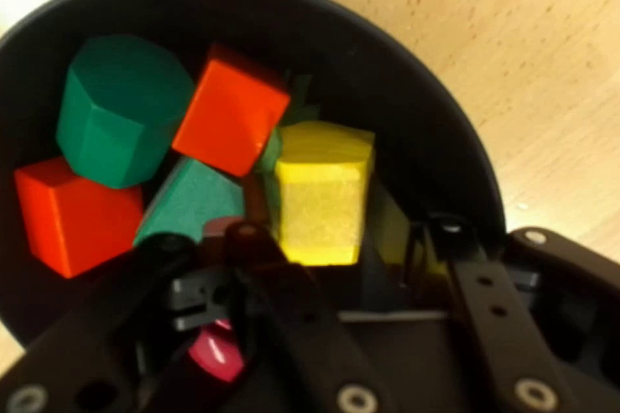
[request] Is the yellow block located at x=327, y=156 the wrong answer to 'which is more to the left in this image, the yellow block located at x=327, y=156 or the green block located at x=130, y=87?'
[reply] yes
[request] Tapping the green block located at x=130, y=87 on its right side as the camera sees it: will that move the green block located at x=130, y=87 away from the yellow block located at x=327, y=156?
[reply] yes
